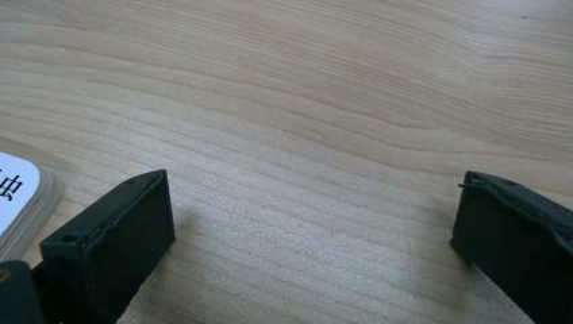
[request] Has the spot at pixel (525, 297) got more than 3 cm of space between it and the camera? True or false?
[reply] true
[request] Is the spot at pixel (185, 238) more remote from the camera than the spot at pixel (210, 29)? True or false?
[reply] false
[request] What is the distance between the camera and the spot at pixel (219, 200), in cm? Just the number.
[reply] 10.1
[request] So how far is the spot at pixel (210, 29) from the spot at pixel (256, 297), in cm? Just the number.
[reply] 12.0
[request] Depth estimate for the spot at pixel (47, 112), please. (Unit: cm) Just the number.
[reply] 11.9
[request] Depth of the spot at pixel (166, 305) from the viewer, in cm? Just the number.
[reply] 8.6
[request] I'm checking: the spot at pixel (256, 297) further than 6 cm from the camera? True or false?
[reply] true
